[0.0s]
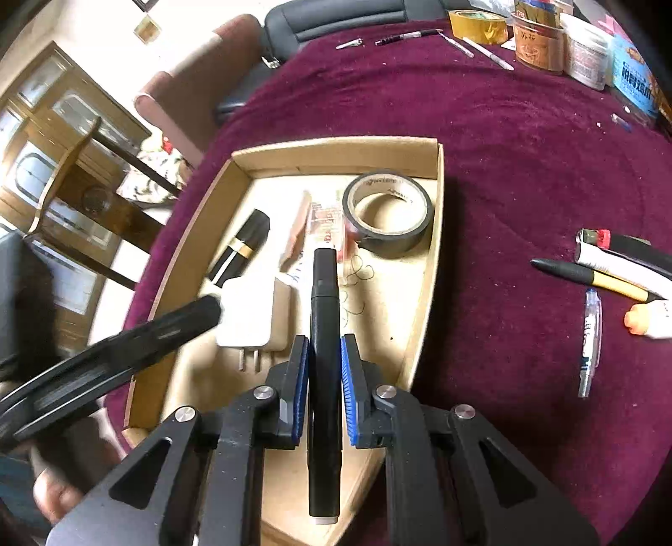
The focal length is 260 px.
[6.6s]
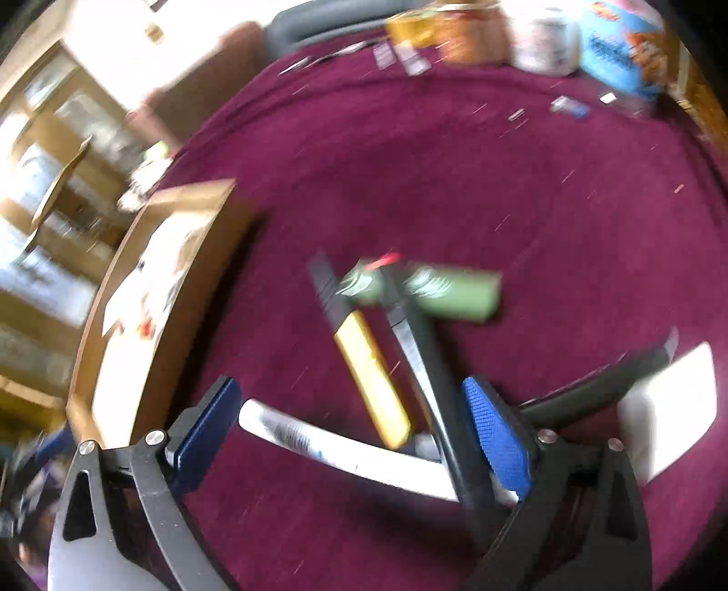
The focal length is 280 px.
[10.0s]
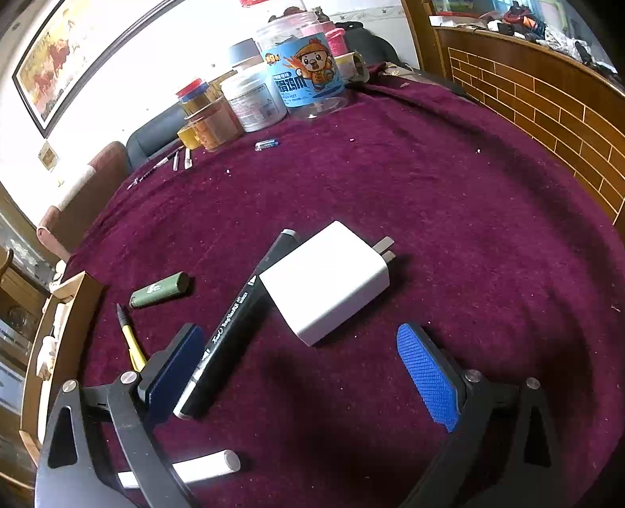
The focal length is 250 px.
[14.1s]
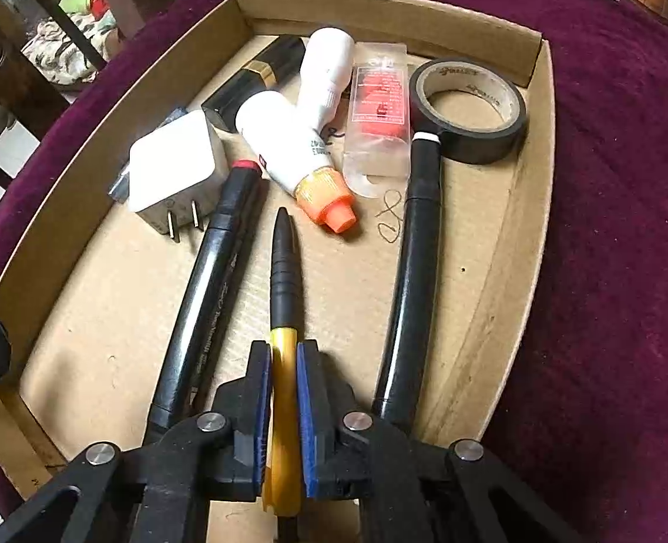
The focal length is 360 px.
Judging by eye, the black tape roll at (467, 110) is 6 in from the camera.
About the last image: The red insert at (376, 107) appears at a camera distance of 6 in.
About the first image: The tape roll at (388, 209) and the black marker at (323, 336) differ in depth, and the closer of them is the black marker.
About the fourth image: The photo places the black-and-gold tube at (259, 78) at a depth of 7 in.
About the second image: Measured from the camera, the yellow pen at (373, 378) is 5 in away.
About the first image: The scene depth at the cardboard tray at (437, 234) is 5 in.
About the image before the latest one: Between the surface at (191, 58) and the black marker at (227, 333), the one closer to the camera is the black marker at (227, 333).
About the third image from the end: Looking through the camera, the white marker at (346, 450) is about 4 in away.
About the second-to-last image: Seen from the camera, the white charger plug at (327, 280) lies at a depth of 5 in.
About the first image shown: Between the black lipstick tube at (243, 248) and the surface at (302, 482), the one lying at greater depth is the black lipstick tube at (243, 248).
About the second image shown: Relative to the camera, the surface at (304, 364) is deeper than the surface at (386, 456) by 2 in.
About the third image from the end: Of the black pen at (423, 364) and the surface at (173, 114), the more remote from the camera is the surface at (173, 114).
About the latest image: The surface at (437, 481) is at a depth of 3 in.
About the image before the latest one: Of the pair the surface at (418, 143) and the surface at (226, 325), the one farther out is the surface at (418, 143).
